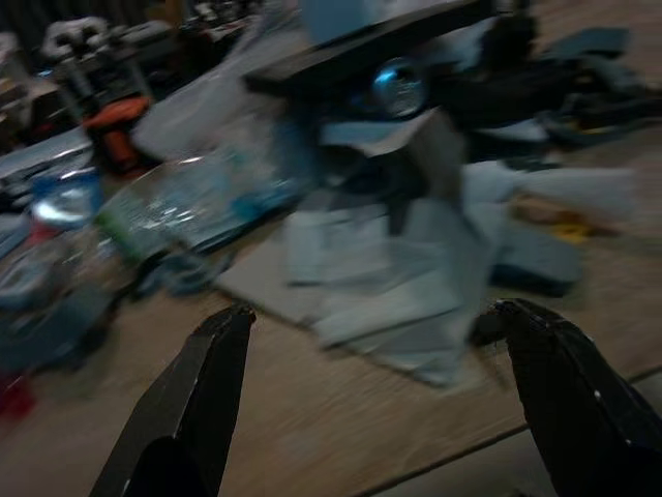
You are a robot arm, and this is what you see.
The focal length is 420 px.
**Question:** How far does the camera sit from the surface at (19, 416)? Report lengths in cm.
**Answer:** Around 31.6 centimeters

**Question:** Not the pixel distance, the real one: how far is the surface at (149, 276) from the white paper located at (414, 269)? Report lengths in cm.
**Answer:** Around 24.7 centimeters

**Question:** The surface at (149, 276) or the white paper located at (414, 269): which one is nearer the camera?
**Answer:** The white paper located at (414, 269)

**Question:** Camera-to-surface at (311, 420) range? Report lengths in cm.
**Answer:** Around 26.9 centimeters

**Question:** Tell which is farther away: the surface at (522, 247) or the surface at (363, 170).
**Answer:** The surface at (363, 170)

